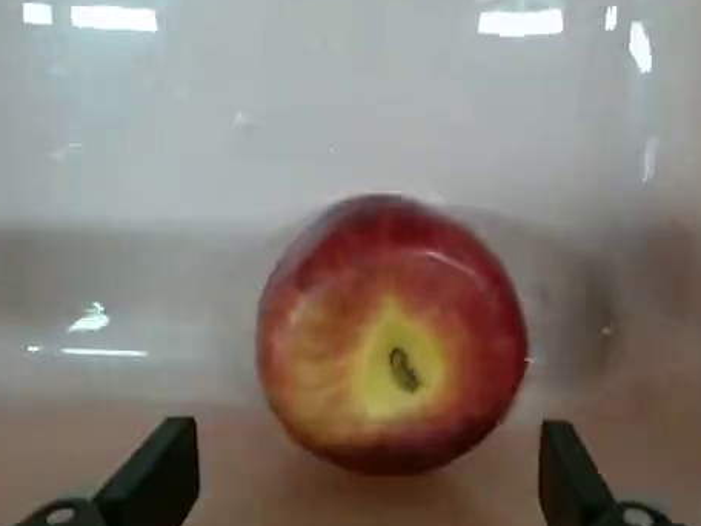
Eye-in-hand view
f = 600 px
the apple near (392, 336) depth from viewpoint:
13.8 centimetres
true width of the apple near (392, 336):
6.7 centimetres
